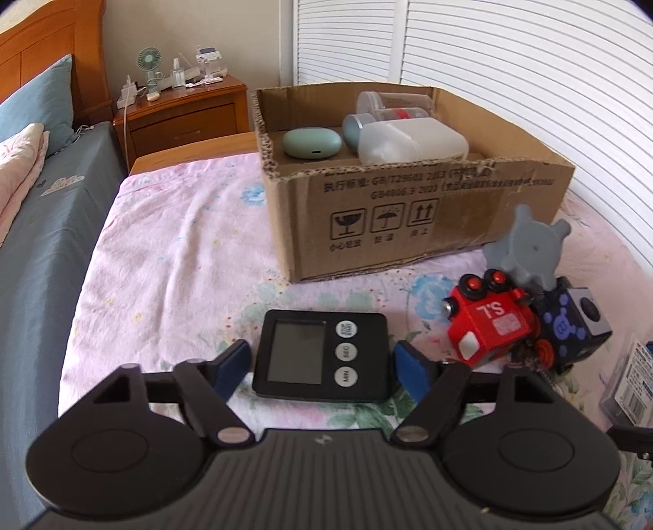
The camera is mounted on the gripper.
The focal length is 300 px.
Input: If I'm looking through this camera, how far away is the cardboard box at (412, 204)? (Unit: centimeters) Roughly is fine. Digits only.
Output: 17
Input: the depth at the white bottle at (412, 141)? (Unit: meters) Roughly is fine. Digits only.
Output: 0.22
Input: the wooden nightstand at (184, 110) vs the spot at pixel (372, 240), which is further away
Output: wooden nightstand at (184, 110)
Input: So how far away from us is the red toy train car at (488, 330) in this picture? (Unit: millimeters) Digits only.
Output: 138
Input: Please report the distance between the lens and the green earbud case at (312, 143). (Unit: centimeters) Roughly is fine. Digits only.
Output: 27
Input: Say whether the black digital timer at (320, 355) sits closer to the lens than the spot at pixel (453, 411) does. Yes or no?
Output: no
